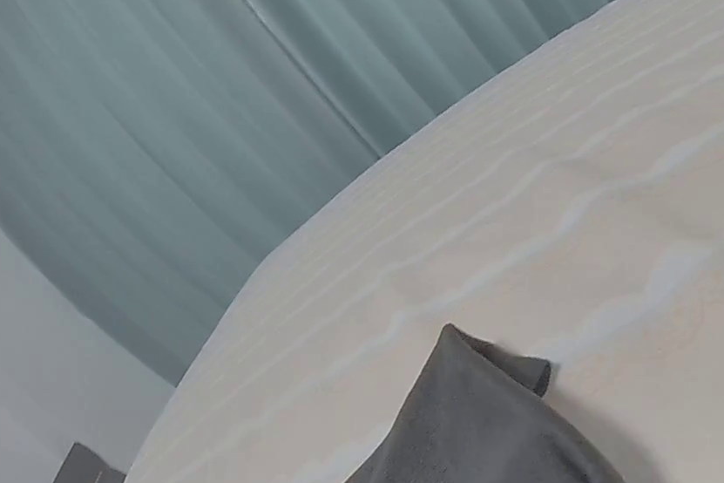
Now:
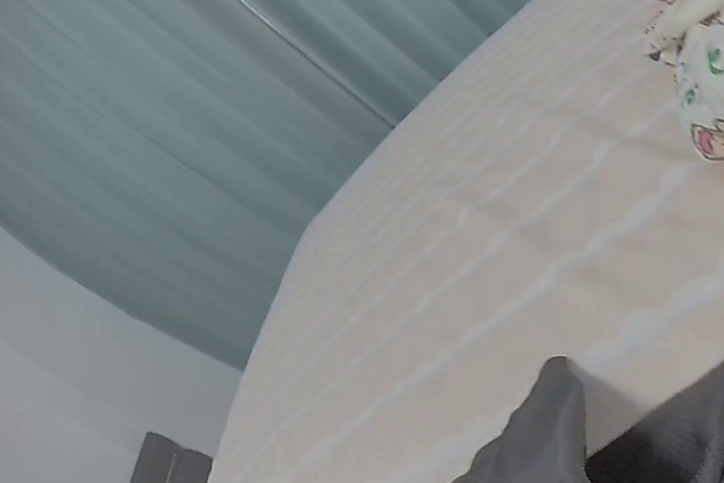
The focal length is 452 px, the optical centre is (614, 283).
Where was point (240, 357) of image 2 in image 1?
[179, 371]
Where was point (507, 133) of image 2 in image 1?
[492, 190]
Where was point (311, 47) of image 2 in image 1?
[306, 57]
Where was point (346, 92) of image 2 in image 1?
[336, 113]
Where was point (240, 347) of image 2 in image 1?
[180, 362]
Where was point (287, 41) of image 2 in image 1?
[283, 45]
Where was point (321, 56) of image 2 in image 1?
[315, 68]
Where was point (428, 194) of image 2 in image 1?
[369, 260]
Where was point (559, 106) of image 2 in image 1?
[581, 159]
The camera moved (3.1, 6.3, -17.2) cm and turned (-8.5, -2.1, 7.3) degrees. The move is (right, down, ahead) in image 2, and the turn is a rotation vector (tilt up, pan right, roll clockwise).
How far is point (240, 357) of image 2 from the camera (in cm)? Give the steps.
Same point in image 1: (179, 371)
Lens distortion: too large to triangulate
Estimated depth ≈ 188.0 cm
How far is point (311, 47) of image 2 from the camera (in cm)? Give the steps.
Same point in image 1: (306, 57)
Lens distortion: too large to triangulate
Estimated depth ≈ 113.4 cm
